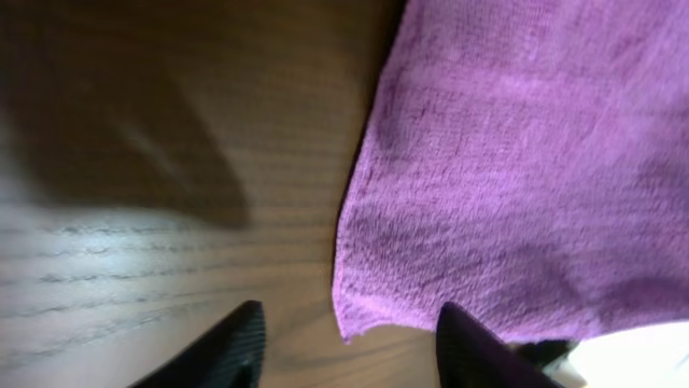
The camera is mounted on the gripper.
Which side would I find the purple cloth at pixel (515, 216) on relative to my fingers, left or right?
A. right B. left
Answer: A
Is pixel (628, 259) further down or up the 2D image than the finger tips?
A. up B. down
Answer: A
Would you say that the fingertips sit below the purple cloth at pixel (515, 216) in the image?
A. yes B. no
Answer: A
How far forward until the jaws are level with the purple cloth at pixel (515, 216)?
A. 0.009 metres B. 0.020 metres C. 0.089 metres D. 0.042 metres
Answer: C
